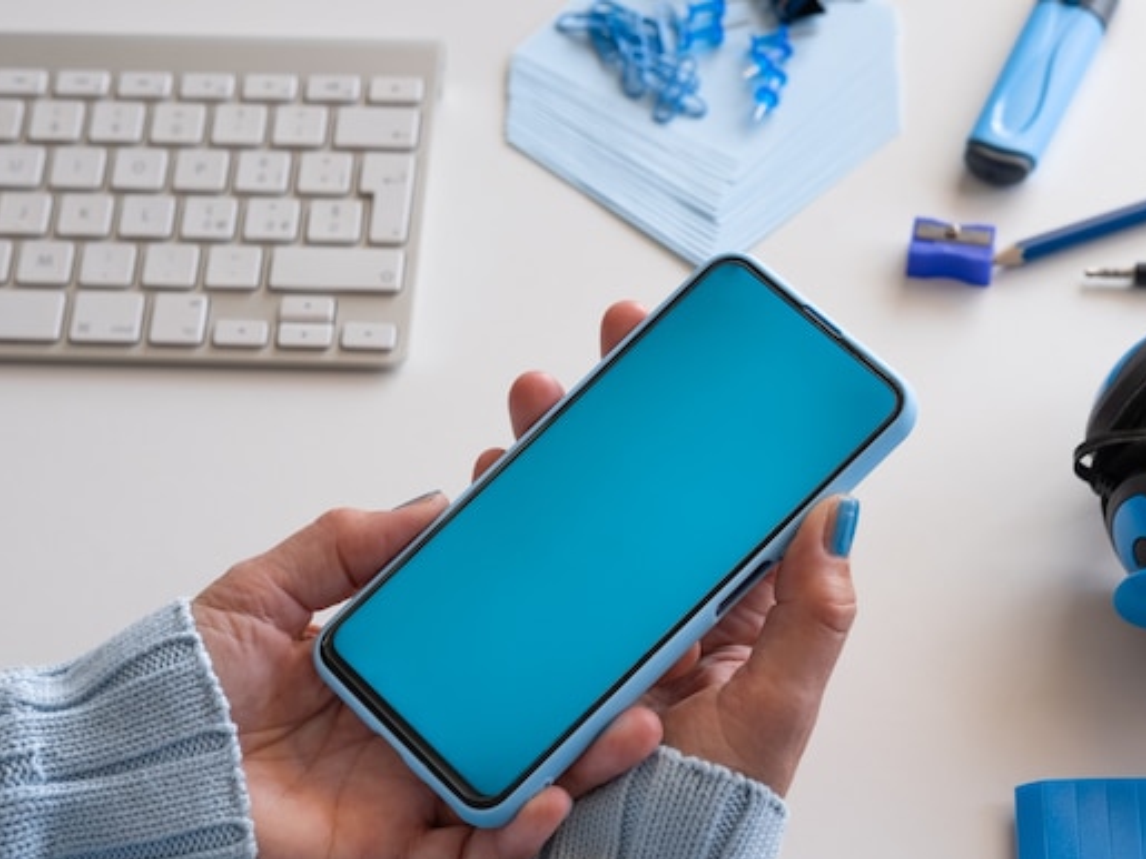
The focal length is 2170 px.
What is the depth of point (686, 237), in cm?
69.6
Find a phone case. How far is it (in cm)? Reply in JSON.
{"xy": [666, 648], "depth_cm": 58.8}
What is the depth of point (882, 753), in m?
0.62
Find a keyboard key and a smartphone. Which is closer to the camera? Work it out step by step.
Keyboard key: pixel (334, 270), depth ≈ 68.7 cm
Smartphone: pixel (610, 537), depth ≈ 60.3 cm
Comparison: 60.3 < 68.7
Closer to the camera: smartphone
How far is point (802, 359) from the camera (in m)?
0.60
